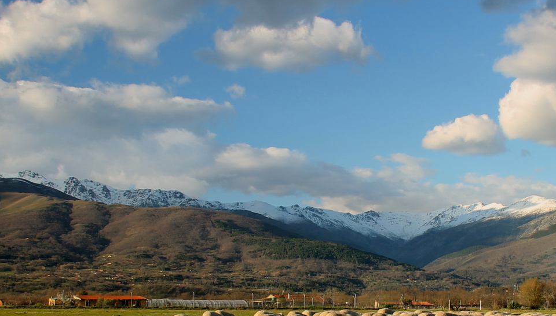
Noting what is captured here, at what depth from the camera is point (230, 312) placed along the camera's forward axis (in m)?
35.7

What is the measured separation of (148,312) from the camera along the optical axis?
211 feet

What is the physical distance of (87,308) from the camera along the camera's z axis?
8257cm

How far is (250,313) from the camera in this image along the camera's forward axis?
68.4 metres

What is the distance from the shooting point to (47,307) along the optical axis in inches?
3286
